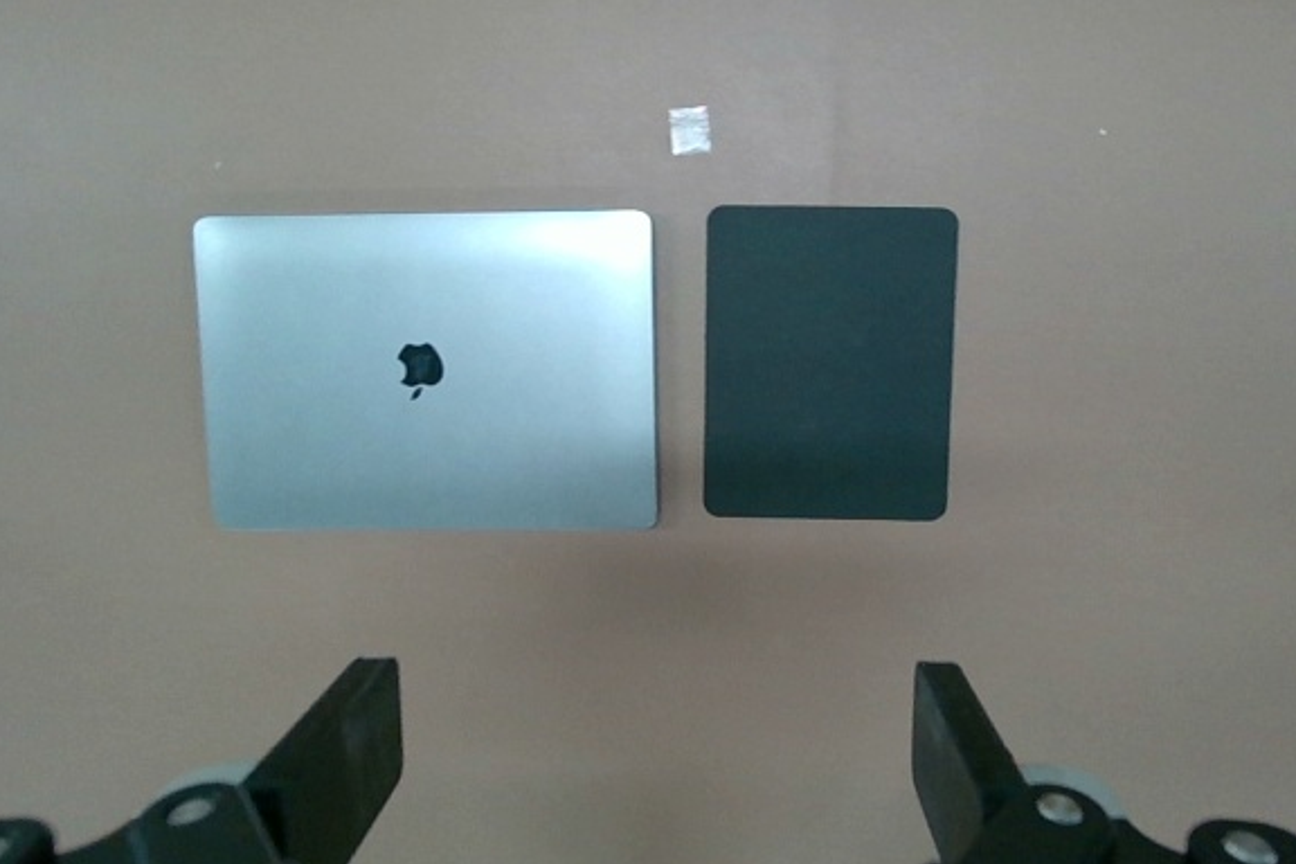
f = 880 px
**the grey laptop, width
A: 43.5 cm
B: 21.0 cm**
B: 21.0 cm

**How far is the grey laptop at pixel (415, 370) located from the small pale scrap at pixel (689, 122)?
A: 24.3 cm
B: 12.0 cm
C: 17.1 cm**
A: 24.3 cm

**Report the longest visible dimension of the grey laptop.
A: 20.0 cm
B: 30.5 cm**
B: 30.5 cm

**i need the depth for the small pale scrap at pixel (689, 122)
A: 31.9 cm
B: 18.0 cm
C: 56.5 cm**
C: 56.5 cm

